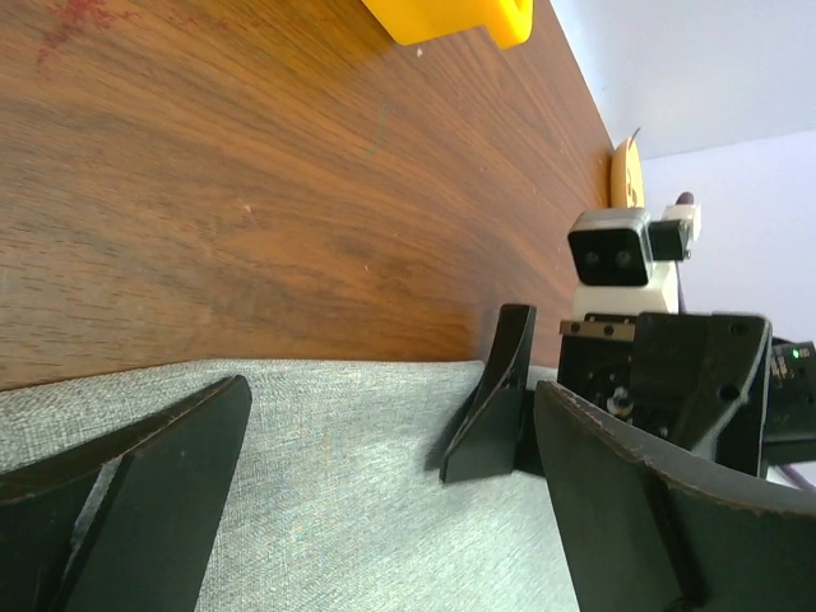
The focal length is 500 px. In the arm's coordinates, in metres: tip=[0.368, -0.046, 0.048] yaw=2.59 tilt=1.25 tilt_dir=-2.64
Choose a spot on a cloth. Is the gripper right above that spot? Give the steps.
Cloth: pixel (341, 519)
Going straight down, the gripper lands at: (288, 389)
Error right in the picture ~ 0.030 m
Error up in the picture ~ -0.051 m
Picture right, in the arm's axes = (cos(yaw), sin(yaw)) = (cos(2.59), sin(2.59)) = (-0.852, 0.524)
Picture up, in the arm's axes = (-sin(yaw), cos(yaw)) = (-0.524, -0.852)
Move = error right * picture right + error up * picture up = 0.030 * (-0.852, 0.524) + (-0.051) * (-0.524, -0.852) = (0.001, 0.059) m
New position = tip + move = (0.368, -0.046) + (0.001, 0.059) = (0.369, 0.013) m
Length of the move = sqrt(0.001**2 + 0.059**2) = 0.059 m
Lined up (within 0.02 m)? 0.059 >= 0.02, so no
